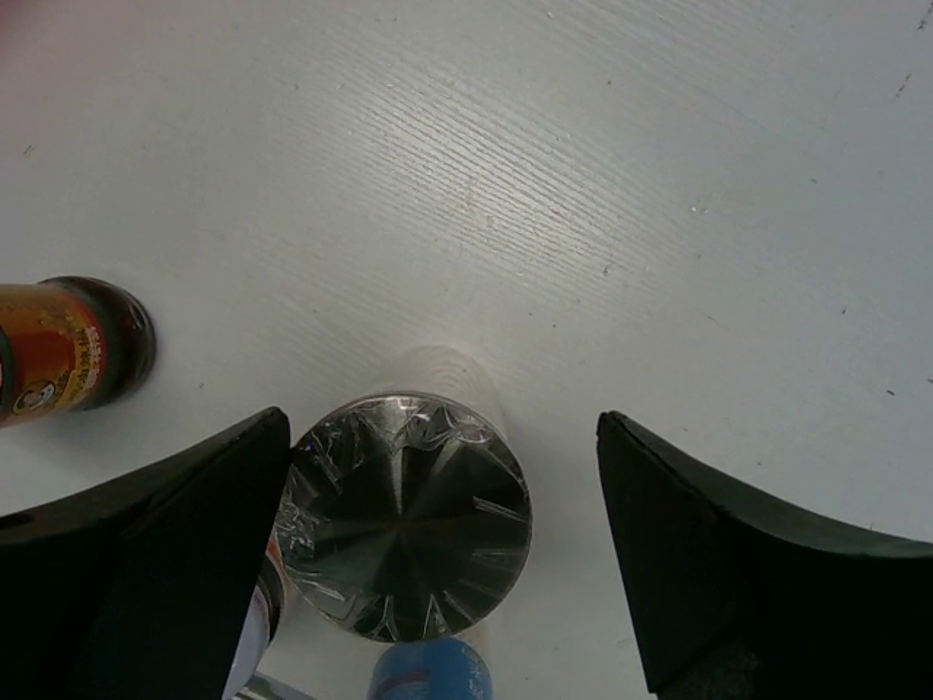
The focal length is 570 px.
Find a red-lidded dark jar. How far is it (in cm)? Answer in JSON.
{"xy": [76, 334], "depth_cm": 23.5}
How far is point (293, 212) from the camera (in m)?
0.285
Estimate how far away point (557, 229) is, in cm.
28.7
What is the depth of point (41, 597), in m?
0.061
